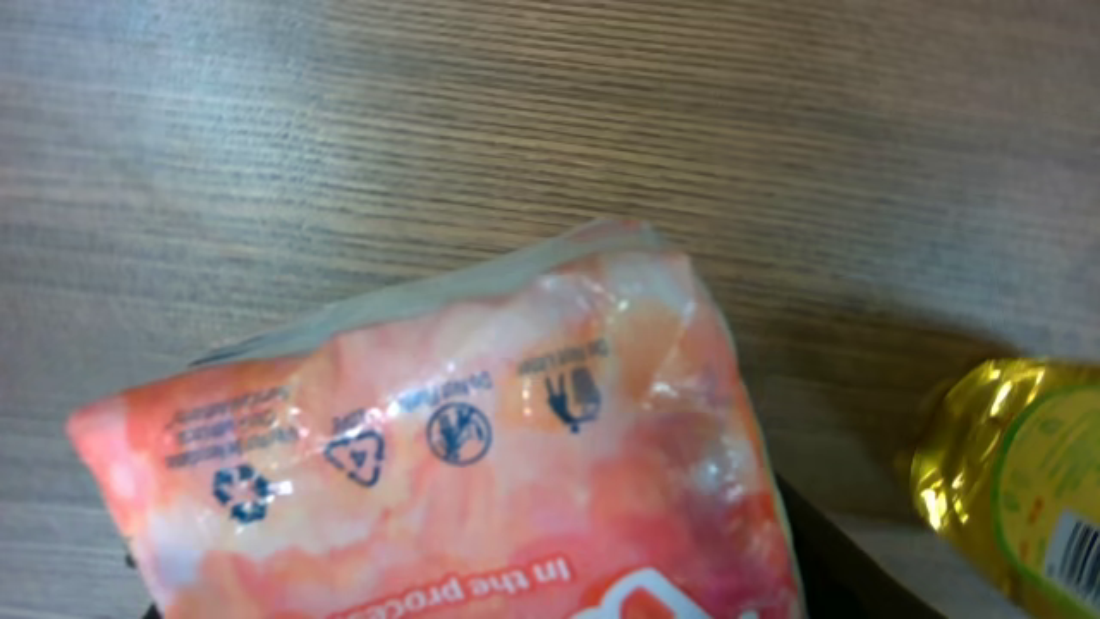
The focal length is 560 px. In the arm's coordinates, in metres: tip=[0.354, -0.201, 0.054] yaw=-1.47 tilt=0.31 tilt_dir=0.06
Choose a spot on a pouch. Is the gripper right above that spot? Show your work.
Pouch: pixel (464, 449)
Spot straight below the gripper: (544, 396)
Error right in the picture: about -0.009 m
Error up in the picture: about 0.025 m (as if seen from straight overhead; perspective puts the point's pixel below the landing spot)
Picture right, in the arm's axes = (cos(yaw), sin(yaw)) = (cos(-1.47), sin(-1.47)) = (0.101, -0.995)
Picture up, in the arm's axes = (-sin(yaw), cos(yaw)) = (0.995, 0.101)
Move = error right * picture right + error up * picture up = -0.009 * (0.101, -0.995) + 0.025 * (0.995, 0.101) = (0.024, 0.011) m
New position = tip + move = (0.354, -0.201) + (0.024, 0.011) = (0.378, -0.190) m
Length of the move = sqrt(0.024^2 + 0.011^2) = 0.026 m
Lined up (within 0.02 m)? 0.026 >= 0.02, so no
